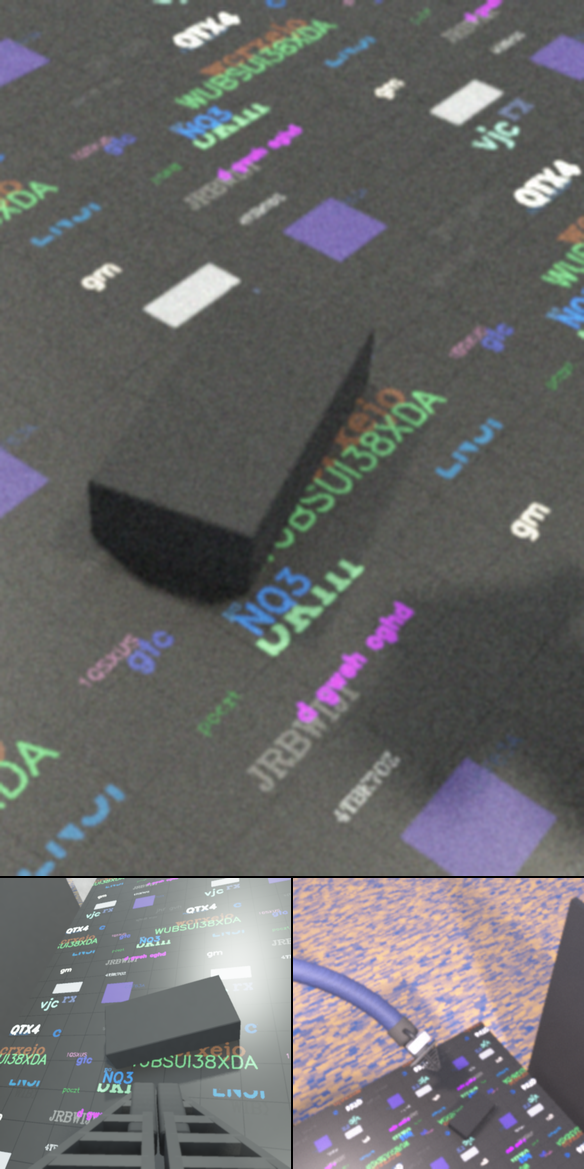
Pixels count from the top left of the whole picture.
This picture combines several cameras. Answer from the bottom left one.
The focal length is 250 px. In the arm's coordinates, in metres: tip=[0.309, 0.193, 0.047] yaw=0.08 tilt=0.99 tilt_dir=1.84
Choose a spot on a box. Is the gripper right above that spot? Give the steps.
Box: at (170, 1022)
Where the gripper would land if it went straight down: (192, 1152)
Error right in the image ≈ -0.006 m
Error up in the image ≈ 0.103 m
Image right, in the arm's axes = (cos(yaw), sin(yaw)) = (cos(0.08), sin(0.08)) = (0.997, 0.080)
Image up, in the arm's axes = (-sin(yaw), cos(yaw)) = (-0.080, 0.997)
Move = error right × image right + error up × image up = -0.006 × (0.997, 0.080) + 0.103 × (-0.080, 0.997) = (-0.014, 0.102) m
New position = tip + move = (0.309, 0.193) + (-0.014, 0.102) = (0.295, 0.295) m
Length of the move = √((-0.014)² + 0.102²) = 0.103 m
Lined up (within 0.02 m)? 0.103 ≥ 0.02, so no
